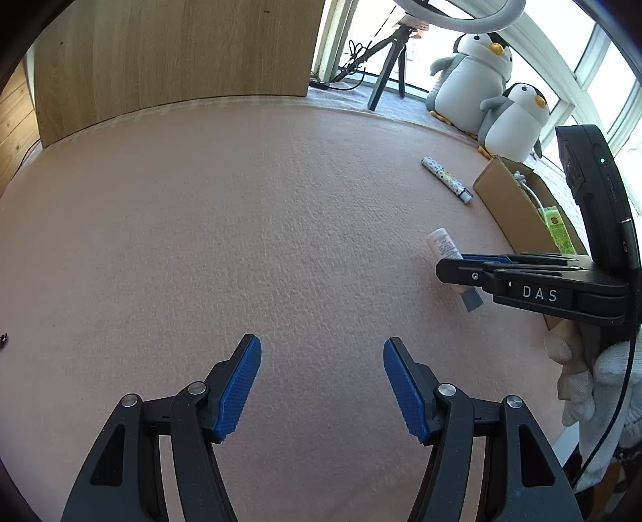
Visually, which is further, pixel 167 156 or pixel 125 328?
pixel 167 156

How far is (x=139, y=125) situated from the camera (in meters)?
0.234

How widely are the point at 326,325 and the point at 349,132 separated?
0.260 metres

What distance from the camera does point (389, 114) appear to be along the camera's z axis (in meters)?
0.365

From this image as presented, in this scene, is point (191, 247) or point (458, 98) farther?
point (458, 98)

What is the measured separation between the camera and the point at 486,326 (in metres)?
0.187

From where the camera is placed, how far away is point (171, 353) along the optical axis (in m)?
0.129

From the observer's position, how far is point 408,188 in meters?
0.252

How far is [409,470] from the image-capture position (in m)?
0.119

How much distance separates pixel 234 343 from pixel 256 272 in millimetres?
52

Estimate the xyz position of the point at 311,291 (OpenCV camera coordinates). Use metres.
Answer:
(-0.007, 0.012, 0.170)

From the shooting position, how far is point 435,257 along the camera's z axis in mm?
196

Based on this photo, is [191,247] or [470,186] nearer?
[191,247]

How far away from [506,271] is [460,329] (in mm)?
79

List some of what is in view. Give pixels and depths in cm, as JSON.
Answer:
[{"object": "white bottle", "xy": [441, 244], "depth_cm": 19.1}, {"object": "patterned lighter", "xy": [446, 179], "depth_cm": 27.2}, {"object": "cardboard box", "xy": [510, 205], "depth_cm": 24.1}]

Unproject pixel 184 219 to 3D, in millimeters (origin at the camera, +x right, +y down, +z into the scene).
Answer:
(-113, -45, 176)

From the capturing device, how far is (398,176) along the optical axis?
0.261m

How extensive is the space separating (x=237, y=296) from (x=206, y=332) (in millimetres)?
32
